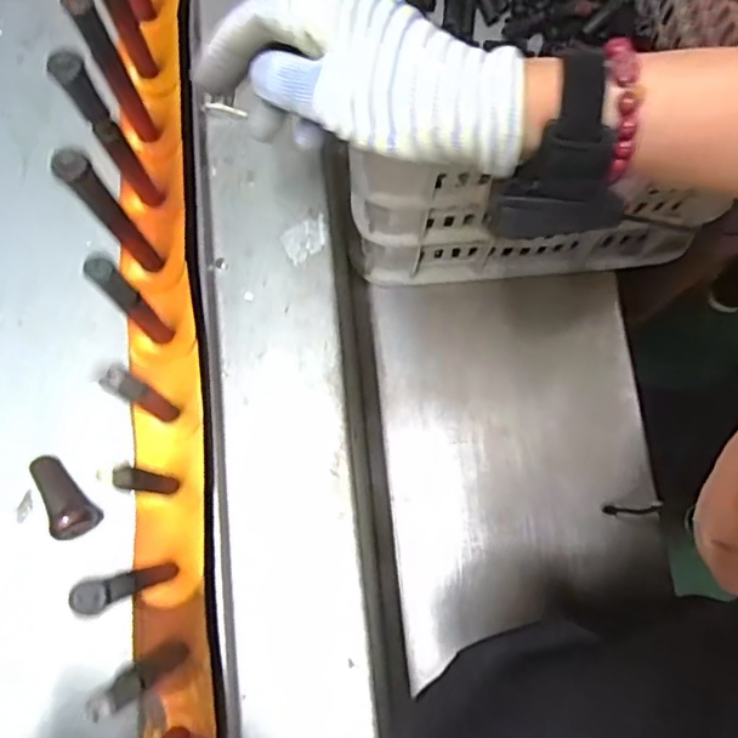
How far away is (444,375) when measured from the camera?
0.668 meters

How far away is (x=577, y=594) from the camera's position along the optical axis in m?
0.653

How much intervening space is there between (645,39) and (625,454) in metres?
0.433

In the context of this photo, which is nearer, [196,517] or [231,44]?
[231,44]

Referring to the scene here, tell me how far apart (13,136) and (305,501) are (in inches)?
14.41

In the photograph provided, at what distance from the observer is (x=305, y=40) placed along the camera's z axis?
1.106 feet

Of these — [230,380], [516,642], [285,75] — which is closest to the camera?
[516,642]

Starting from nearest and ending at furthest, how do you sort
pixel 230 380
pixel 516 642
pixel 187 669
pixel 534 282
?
pixel 516 642 < pixel 187 669 < pixel 230 380 < pixel 534 282

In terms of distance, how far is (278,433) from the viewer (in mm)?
489

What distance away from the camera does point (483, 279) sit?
68.6 centimetres

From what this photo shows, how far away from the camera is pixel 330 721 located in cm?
44.6

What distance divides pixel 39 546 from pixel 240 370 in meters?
0.180

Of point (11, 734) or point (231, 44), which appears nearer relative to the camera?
point (231, 44)

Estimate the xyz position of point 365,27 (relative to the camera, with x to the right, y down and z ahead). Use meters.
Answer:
(-0.001, -0.161, 0.324)

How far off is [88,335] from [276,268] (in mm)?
145

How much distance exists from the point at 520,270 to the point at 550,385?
11.7 cm

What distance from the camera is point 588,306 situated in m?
0.695

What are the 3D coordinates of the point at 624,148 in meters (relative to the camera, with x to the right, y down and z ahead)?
(0.119, -0.103, 0.320)

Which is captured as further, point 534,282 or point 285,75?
point 534,282

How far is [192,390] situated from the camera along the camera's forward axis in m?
0.470

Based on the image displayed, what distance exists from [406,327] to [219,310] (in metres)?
0.227

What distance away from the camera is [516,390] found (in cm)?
66.9

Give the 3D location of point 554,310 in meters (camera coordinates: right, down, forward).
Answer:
(0.187, -0.059, 0.693)
